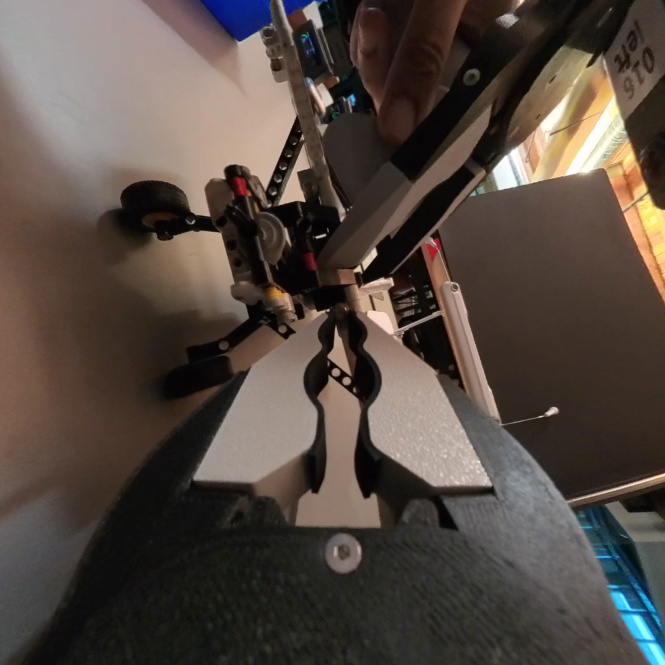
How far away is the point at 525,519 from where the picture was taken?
0.06m

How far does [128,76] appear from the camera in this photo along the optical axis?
19.5 cm

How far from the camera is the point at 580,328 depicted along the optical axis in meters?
0.42

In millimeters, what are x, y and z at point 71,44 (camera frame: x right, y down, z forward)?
(-133, -147, 167)

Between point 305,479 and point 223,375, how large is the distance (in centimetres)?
9.4

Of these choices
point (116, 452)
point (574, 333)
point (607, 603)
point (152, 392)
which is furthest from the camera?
point (574, 333)

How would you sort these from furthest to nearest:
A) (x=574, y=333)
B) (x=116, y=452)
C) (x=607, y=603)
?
(x=574, y=333) → (x=116, y=452) → (x=607, y=603)

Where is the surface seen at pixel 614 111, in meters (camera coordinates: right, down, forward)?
(3.011, -2.356, 3.243)

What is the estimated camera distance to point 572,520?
0.06 meters

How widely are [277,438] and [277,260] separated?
75 millimetres

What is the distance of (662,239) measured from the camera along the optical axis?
3894mm

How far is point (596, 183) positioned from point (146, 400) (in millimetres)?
645

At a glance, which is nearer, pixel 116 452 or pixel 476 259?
pixel 116 452

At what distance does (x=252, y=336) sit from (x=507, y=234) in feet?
1.37

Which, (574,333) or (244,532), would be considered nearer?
(244,532)

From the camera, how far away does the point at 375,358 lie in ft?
0.33

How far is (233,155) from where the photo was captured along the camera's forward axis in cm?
27.8

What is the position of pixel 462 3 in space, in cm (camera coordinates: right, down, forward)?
(5.0, -12.7, 12.1)

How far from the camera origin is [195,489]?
0.06 meters

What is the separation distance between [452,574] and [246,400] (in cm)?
6.0

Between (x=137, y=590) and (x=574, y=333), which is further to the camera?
(x=574, y=333)

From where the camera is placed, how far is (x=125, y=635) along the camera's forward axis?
0.137 ft

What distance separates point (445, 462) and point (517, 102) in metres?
0.15
